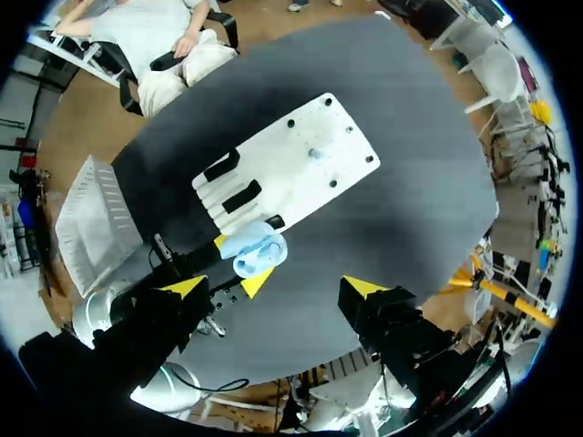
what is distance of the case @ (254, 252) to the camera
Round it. 6 inches.
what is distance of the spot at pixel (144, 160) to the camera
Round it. 13 inches.
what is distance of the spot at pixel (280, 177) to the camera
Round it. 12 inches.
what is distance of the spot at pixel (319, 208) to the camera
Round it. 12 inches.
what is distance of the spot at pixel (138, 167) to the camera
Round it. 13 inches.
